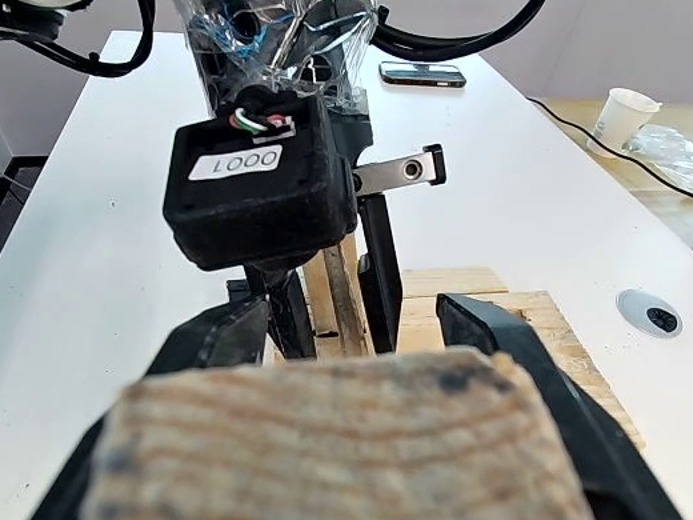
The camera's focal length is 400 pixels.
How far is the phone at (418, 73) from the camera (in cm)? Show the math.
Actual span ~ 14.6 cm
Opposite edges: (380, 72), (464, 76)
Apparent span = sqrt((464 - 380)**2 + (76 - 72)**2) = 84 px
Depth = focal length * actual span / apparent span = 400 * 14.6 / 84 = 69.5 cm
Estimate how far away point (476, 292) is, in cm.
36.4
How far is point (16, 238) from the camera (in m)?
0.366
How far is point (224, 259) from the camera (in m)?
0.106
